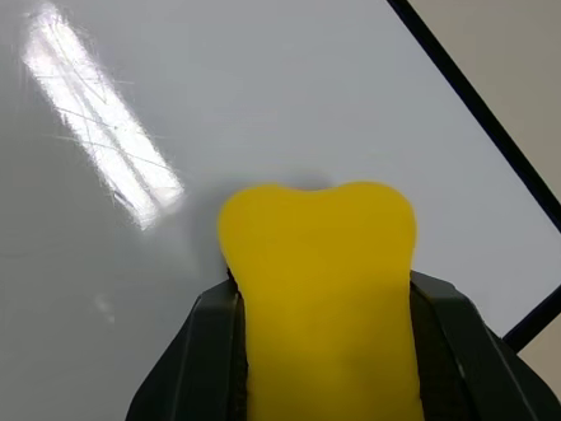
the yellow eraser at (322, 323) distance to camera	8.3 cm.
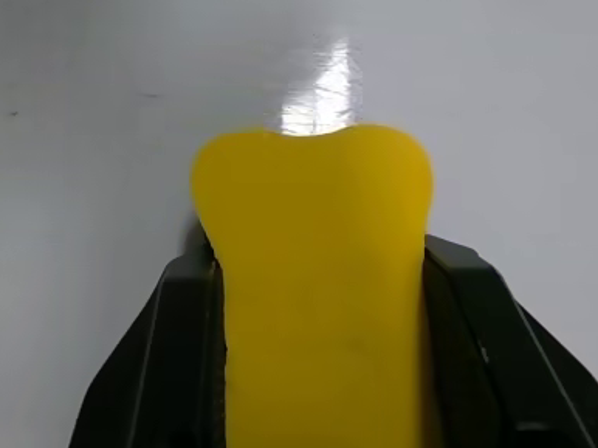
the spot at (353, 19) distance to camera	12.1 cm.
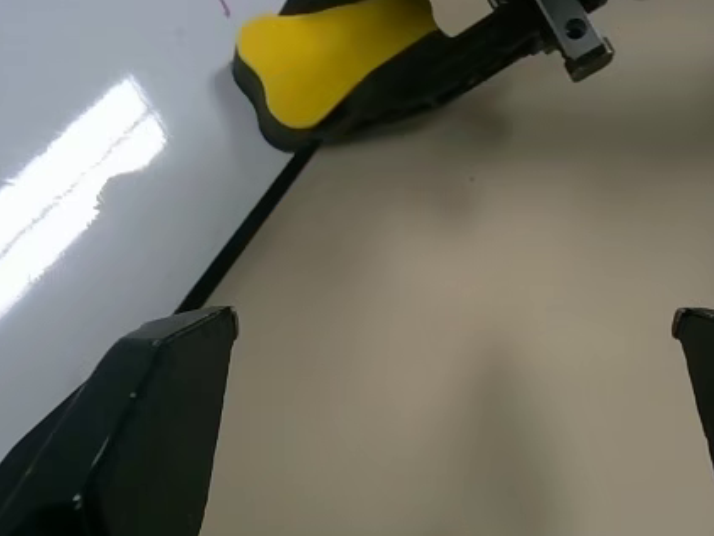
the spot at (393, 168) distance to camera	22.0 cm.
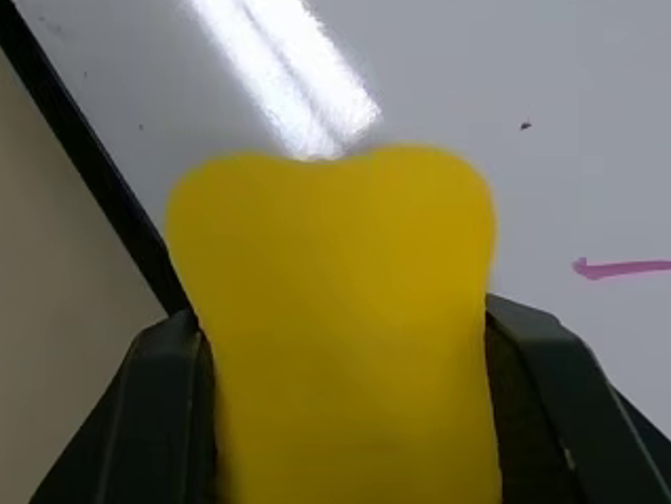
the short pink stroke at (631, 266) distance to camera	11.3 cm.
